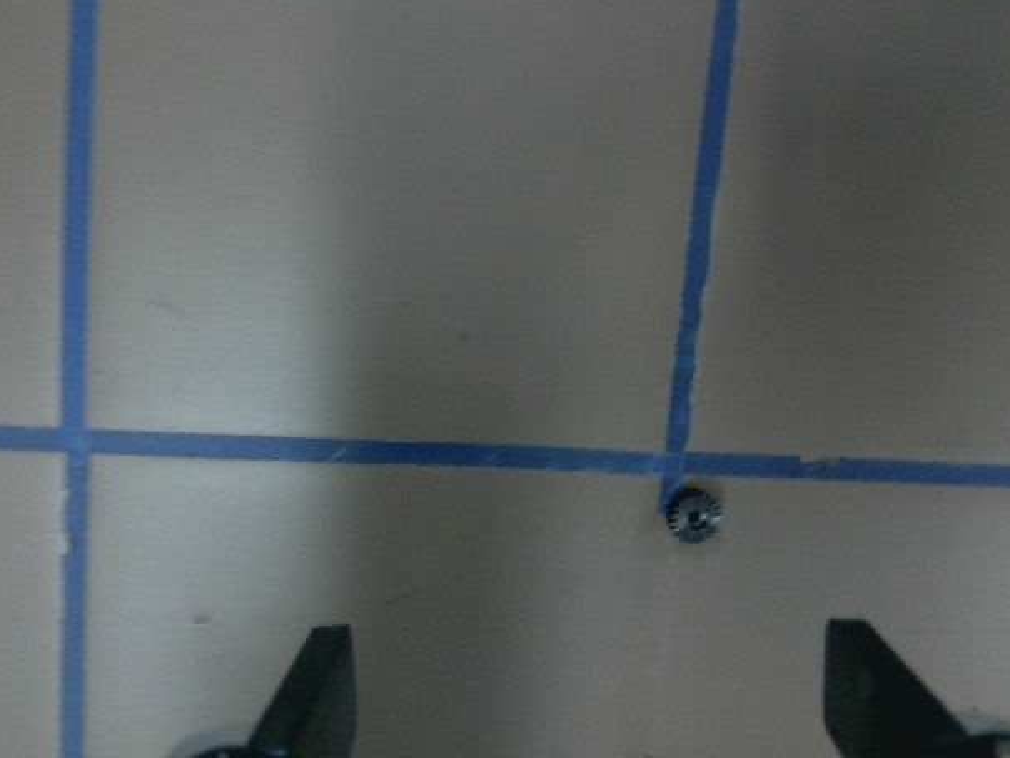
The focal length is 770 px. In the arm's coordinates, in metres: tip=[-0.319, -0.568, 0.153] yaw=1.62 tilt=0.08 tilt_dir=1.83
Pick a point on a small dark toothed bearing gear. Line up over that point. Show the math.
Small dark toothed bearing gear: at (695, 515)
Spot straight below the gripper: (524, 462)
Error right in the image ≈ 0.071 m
Error up in the image ≈ -0.025 m
Image right, in the arm's axes = (cos(yaw), sin(yaw)) = (cos(1.62), sin(1.62)) = (-0.049, 0.999)
Image up, in the arm's axes = (-sin(yaw), cos(yaw)) = (-0.999, -0.049)
Move = error right × image right + error up × image up = 0.071 × (-0.049, 0.999) + (-0.025) × (-0.999, -0.049) = (0.021, 0.072) m
Goal = tip + move = (-0.319, -0.568) + (0.021, 0.072) = (-0.298, -0.496) m
Length of the move = √(0.021² + 0.072²) = 0.075 m
Lined up already (within 0.02 m)? 0.075 ≥ 0.02, so no
